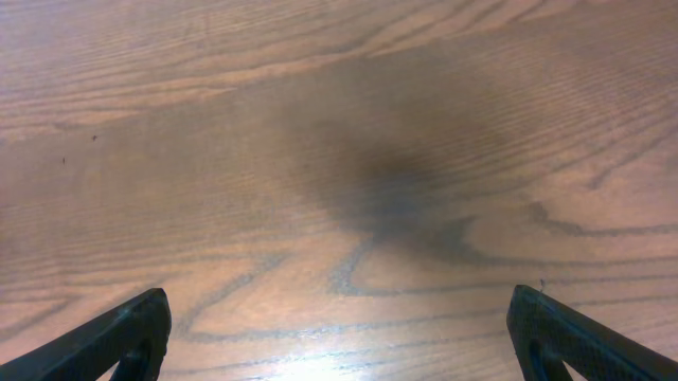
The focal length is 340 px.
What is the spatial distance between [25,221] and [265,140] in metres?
0.250

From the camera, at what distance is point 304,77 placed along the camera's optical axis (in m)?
0.346

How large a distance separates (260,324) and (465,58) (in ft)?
1.001

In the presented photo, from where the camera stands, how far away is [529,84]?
31.4 centimetres

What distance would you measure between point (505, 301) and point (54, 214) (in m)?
0.416

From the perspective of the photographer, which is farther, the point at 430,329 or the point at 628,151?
the point at 628,151

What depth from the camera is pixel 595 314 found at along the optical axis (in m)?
0.250

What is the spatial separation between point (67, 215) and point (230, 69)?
0.216 meters

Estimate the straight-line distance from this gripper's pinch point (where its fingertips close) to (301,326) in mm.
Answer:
195

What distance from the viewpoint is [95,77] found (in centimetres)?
38.0

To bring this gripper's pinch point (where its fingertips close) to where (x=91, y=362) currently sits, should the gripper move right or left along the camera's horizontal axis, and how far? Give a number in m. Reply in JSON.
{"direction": "left", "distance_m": 0.048}

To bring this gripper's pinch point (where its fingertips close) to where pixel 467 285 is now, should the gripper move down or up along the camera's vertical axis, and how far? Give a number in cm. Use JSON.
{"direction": "down", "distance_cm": 4.0}

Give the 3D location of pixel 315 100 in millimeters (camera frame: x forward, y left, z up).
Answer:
(336, 20, 87)

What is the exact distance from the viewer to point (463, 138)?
0.306m

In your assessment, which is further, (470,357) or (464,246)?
(464,246)

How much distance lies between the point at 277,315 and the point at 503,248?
19.0 cm

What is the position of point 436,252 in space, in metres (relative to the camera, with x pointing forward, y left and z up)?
(0.278, -0.082, -0.051)

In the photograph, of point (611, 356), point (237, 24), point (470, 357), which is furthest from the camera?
point (237, 24)

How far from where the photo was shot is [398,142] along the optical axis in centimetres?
31.2

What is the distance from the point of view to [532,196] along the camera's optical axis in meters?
0.282

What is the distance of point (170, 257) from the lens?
0.999 ft

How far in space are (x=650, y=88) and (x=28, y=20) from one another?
67.9 cm

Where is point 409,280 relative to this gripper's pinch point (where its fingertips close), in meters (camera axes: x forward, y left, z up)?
(0.179, -0.059, -0.039)

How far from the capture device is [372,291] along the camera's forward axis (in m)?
0.275

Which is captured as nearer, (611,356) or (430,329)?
(611,356)

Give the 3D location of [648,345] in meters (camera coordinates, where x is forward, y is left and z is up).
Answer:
(0.240, -0.220, -0.110)

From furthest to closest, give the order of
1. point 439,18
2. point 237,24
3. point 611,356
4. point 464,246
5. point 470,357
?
point 237,24, point 439,18, point 464,246, point 470,357, point 611,356
